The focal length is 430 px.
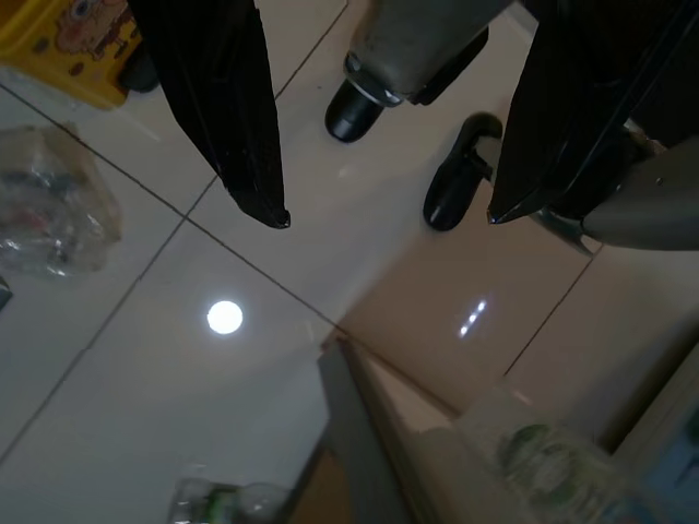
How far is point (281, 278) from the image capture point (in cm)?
66.8

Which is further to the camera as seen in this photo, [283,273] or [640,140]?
[283,273]

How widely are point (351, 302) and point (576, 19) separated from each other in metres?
0.615

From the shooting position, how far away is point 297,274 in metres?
0.669

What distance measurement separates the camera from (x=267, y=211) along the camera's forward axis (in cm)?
9.8

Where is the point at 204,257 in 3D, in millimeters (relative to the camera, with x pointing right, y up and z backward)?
(-221, 23, -651)

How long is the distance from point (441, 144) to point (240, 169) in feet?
2.026

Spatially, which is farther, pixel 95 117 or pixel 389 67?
pixel 95 117

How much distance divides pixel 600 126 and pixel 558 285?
2.391ft

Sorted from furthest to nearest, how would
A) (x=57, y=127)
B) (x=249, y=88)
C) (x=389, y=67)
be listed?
1. (x=57, y=127)
2. (x=389, y=67)
3. (x=249, y=88)

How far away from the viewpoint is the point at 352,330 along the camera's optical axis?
0.686 metres

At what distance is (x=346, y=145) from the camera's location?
2.103 ft

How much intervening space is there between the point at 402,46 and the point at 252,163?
20.8cm

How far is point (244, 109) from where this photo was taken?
0.077 meters

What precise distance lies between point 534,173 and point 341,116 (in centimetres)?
54.0

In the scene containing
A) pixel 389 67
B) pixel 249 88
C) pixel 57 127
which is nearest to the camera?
pixel 249 88

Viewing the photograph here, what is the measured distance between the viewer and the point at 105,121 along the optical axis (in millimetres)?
593

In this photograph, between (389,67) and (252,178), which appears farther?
(389,67)

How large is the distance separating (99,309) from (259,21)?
2.097 ft

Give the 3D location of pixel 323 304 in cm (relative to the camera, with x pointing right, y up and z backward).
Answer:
(-4.4, -5.0, -67.7)

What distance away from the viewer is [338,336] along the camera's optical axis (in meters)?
0.684

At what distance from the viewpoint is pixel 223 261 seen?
655 millimetres

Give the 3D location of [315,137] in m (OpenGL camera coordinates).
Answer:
(-0.054, 0.198, -0.632)
